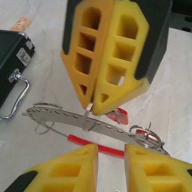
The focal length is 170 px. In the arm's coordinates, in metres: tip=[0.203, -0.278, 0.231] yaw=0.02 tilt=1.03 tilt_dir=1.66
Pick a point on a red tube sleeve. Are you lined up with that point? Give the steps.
Red tube sleeve: at (111, 150)
Where the gripper would land if lowered vertically: (126, 181)
Error right in the image ≈ -0.023 m
Error up in the image ≈ 0.049 m
Image right, in the arm's axes = (cos(yaw), sin(yaw)) = (cos(0.02), sin(0.02)) = (1.000, 0.020)
Image up, in the arm's axes = (-sin(yaw), cos(yaw)) = (-0.020, 1.000)
Move = error right * image right + error up * image up = -0.023 * (1.000, 0.020) + 0.049 * (-0.020, 1.000) = (-0.024, 0.049) m
Target = tip + move = (0.203, -0.278) + (-0.024, 0.049) = (0.179, -0.229) m
Length of the move = sqrt((-0.024)^2 + 0.049^2) = 0.055 m
Lined up (within 0.02 m)? 0.055 >= 0.02, so no
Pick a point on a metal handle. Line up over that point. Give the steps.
Metal handle: at (21, 96)
Where the gripper would land if lowered vertically: (126, 181)
Error right in the image ≈ -0.219 m
Error up in the image ≈ 0.170 m
Image right, in the arm's axes = (cos(yaw), sin(yaw)) = (cos(0.02), sin(0.02)) = (1.000, 0.020)
Image up, in the arm's axes = (-sin(yaw), cos(yaw)) = (-0.020, 1.000)
Move = error right * image right + error up * image up = -0.219 * (1.000, 0.020) + 0.170 * (-0.020, 1.000) = (-0.222, 0.166) m
Target = tip + move = (0.203, -0.278) + (-0.222, 0.166) = (-0.019, -0.112) m
Length of the move = sqrt((-0.222)^2 + 0.166^2) = 0.277 m
Lined up before moving (within 0.02 m)? 0.277 >= 0.02, so no
